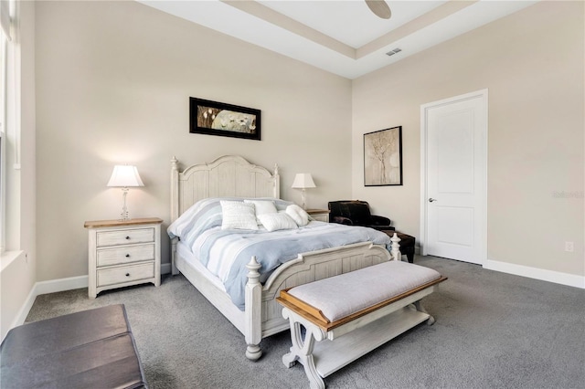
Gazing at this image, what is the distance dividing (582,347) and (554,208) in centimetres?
182

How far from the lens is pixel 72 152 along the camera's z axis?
9.25 feet

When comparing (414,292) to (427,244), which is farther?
(427,244)

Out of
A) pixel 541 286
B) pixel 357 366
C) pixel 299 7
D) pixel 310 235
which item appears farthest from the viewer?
pixel 299 7

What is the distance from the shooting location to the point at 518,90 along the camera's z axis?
3.28 meters

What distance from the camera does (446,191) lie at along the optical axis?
400 cm

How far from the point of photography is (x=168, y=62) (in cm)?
334

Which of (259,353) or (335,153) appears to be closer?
(259,353)

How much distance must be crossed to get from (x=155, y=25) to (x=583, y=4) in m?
4.68

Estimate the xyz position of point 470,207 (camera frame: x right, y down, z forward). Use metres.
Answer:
(2.46, 0.18, 3.76)

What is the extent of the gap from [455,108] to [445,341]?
10.7 ft

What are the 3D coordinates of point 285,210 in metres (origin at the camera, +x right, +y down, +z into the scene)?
(-0.08, 0.20, 3.34)

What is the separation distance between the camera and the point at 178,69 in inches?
134

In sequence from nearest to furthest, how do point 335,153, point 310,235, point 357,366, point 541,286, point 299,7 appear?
point 357,366 < point 310,235 < point 541,286 < point 299,7 < point 335,153

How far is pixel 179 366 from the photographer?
1.62 meters

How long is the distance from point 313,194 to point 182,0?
3.22 m

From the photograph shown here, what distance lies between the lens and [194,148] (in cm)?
354

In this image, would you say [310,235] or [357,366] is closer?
[357,366]

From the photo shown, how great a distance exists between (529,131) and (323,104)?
2927 mm

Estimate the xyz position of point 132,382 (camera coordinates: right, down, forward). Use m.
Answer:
(-0.55, 0.65, 0.94)

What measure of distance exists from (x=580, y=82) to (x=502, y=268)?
7.30 ft

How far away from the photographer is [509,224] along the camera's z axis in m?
3.37

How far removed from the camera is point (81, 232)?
9.46ft
